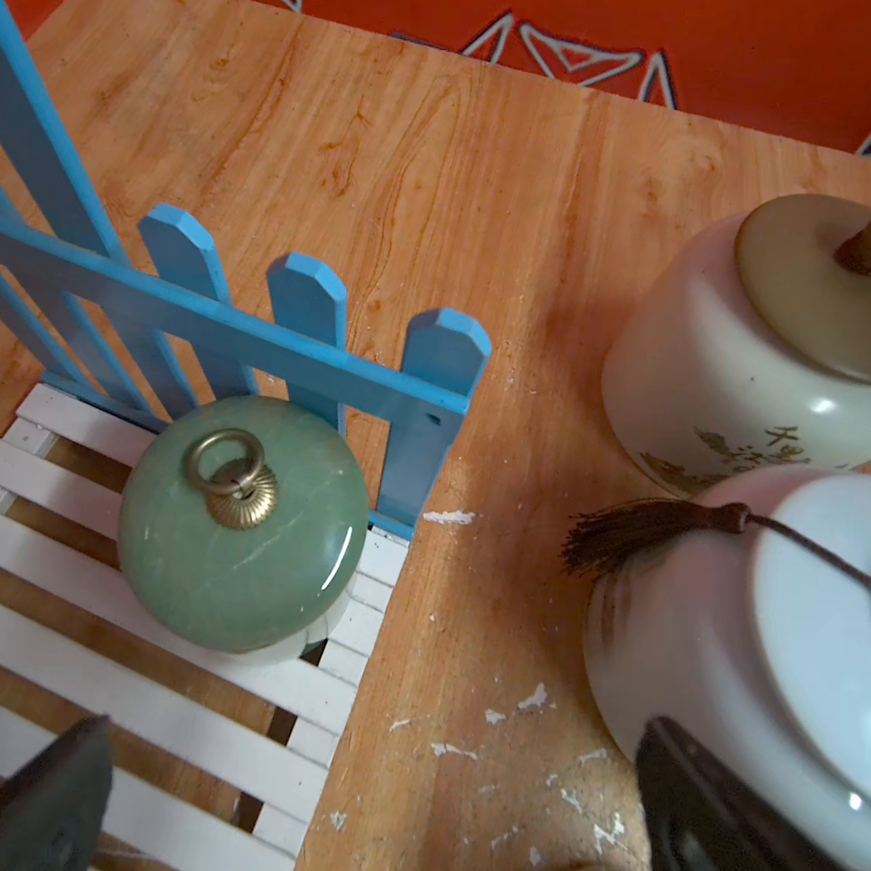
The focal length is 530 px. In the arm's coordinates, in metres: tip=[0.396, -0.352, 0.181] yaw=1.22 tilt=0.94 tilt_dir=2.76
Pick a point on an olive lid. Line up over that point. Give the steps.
Olive lid: at (788, 327)
Spot straight below the gripper: (354, 736)
Gap right in the image ≈ 0.174 m
Gap up in the image ≈ 0.138 m
Image right, in the arm's axes = (cos(yaw), sin(yaw)) = (cos(1.22), sin(1.22)) = (0.344, 0.939)
Image up, in the arm's axes = (-sin(yaw), cos(yaw)) = (-0.939, 0.344)
Move = gap right × image right + gap up × image up = 0.174 × (0.344, 0.939) + 0.138 × (-0.939, 0.344) = (-0.070, 0.211) m
Target = tip + move = (0.396, -0.352) + (-0.070, 0.211) = (0.326, -0.141) m
Distance to move = √((-0.070)² + 0.211²) = 0.222 m
Lined up before the move (within 0.02 m)? 0.222 ≥ 0.02, so no
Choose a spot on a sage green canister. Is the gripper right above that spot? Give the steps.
Sage green canister: at (241, 525)
Spot straight below the gripper: (354, 736)
Gap right in the image ≈ -0.037 m
Gap up in the image ≈ 0.054 m
Image right, in the arm's axes = (cos(yaw), sin(yaw)) = (cos(1.22), sin(1.22)) = (0.344, 0.939)
Image up, in the arm's axes = (-sin(yaw), cos(yaw)) = (-0.939, 0.344)
Move = gap right × image right + gap up × image up = -0.037 × (0.344, 0.939) + 0.054 × (-0.939, 0.344) = (-0.063, -0.016) m
Target = tip + move = (0.396, -0.352) + (-0.063, -0.016) = (0.333, -0.368) m
Distance to move = √((-0.063)² + (-0.016)²) = 0.065 m
Lined up (within 0.02 m)? 0.065 ≥ 0.02, so no
